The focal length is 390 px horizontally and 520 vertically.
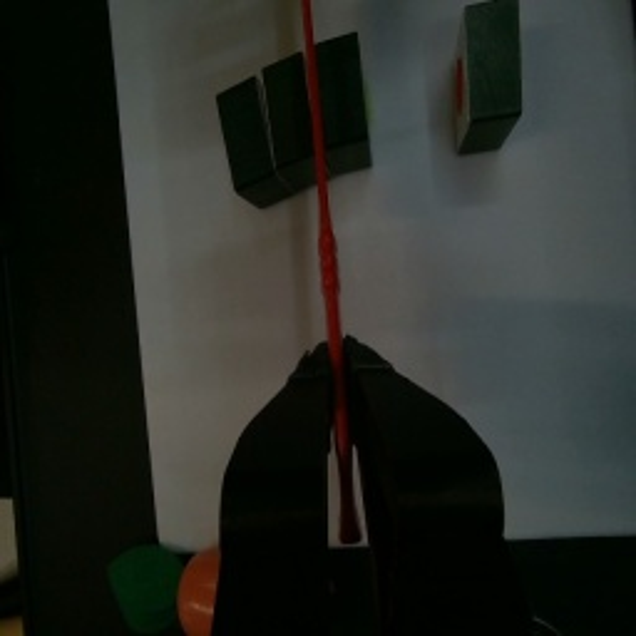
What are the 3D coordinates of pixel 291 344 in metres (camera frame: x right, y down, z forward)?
(-0.016, 0.010, 0.214)

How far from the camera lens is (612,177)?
0.180 m

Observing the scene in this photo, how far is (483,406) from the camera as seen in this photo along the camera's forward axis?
194 millimetres

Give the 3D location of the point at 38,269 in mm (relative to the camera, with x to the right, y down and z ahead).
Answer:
(-183, -24, 249)

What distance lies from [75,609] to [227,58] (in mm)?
275

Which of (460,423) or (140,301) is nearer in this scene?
(460,423)

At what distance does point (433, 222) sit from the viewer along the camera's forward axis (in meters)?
0.197

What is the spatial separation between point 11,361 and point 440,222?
0.916ft

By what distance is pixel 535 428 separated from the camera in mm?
189

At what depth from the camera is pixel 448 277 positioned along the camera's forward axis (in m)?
0.196

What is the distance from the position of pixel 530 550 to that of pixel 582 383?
6.7 centimetres

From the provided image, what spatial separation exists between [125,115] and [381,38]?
15.4 cm

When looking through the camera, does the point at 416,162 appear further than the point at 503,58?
Yes

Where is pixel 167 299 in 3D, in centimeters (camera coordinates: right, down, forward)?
(-9.1, -0.9, 23.0)

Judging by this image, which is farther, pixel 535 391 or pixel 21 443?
pixel 21 443

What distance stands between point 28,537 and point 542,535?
312 millimetres

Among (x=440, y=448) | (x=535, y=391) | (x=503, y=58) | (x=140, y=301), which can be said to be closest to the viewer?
(x=440, y=448)

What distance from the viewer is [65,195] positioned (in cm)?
24.3

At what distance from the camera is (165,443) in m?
0.232

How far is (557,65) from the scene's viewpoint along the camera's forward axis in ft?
0.603

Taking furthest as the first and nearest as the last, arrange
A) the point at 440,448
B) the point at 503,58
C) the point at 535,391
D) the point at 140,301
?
the point at 140,301
the point at 535,391
the point at 503,58
the point at 440,448

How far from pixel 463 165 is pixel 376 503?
140 mm

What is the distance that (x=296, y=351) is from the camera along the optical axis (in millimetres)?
214
